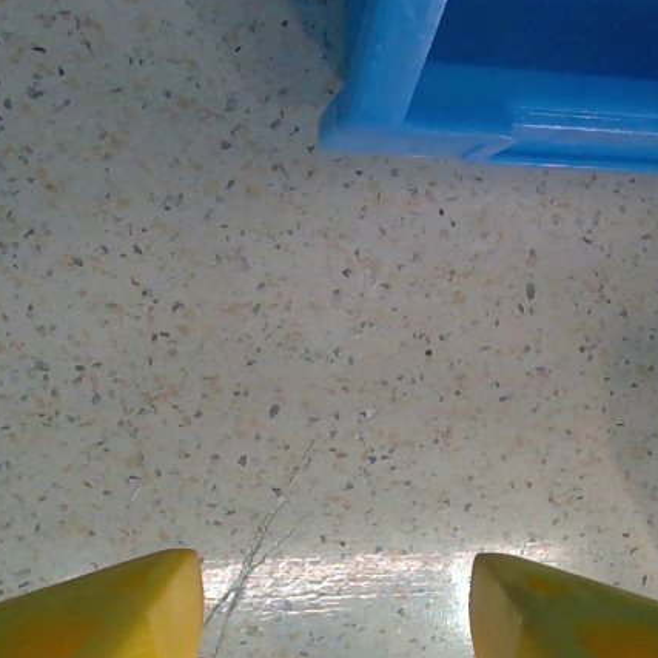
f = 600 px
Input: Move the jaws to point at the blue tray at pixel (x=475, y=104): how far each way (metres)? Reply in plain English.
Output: For a straight-on approach to the blue tray at pixel (x=475, y=104), shift the end effector 0.030 metres right and 0.064 metres up.
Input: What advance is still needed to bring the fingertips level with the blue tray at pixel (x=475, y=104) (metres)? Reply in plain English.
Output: The fingertips would draw level with the blue tray at pixel (x=475, y=104) after a forward move of 0.077 metres.
